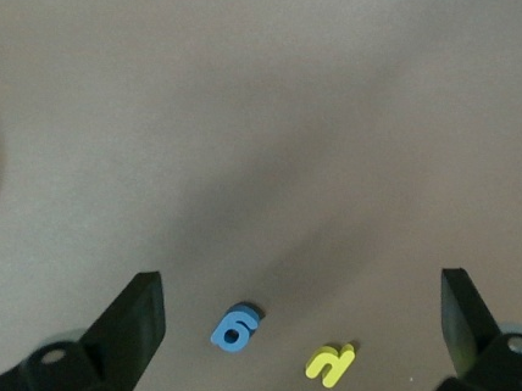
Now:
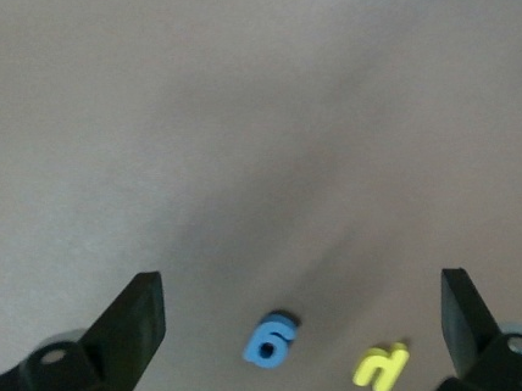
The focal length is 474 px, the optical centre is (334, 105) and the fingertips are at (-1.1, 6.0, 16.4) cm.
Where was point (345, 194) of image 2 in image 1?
[330, 194]
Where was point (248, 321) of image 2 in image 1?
[218, 308]
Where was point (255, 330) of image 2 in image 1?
[223, 317]
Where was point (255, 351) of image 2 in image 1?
[221, 336]
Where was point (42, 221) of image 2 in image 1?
[47, 197]
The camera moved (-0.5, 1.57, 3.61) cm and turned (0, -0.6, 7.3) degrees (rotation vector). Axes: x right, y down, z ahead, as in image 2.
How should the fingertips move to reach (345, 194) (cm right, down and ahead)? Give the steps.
In image 1: (330, 194)
Lens distortion: small
Corrected for the turn = (330, 194) rotated by (0, 0.6, -7.3) degrees = (346, 193)
Parallax in x = 346 - 345 = 1 px, too small to triangulate
Estimated depth ≈ 27.9 cm
Right of the camera = (x - centre x) · depth / focal length = (345 - 334) · 27.9 / 474 = 0.6 cm
Down from the camera = (y - centre y) · depth / focal length = (194 - 105) · 27.9 / 474 = 5.2 cm
Offset = (right, down, depth) - fingertips = (0.6, 5.2, 27.9) - (-1.1, 6.0, 16.4) = (1.7, -0.8, 11.5) cm
If I closed now, would that point be between the fingertips? no
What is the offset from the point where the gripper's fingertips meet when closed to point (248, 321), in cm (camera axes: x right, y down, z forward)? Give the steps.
In image 1: (218, 308)
Lens distortion: small
Corrected for the turn = (218, 308) rotated by (0, 0.6, -7.3) degrees = (250, 320)
Parallax in x = 250 - 248 = 2 px, too small to triangulate
Estimated depth ≈ 29.1 cm
Right of the camera = (x - centre x) · depth / focal length = (248 - 334) · 29.1 / 474 = -5.3 cm
Down from the camera = (y - centre y) · depth / focal length = (321 - 105) · 29.1 / 474 = 13.3 cm
Offset = (right, down, depth) - fingertips = (-5.3, 13.3, 29.1) - (-1.1, 6.0, 16.4) = (-4.2, 7.3, 12.7) cm
If I closed now, would that point be between the fingertips? no
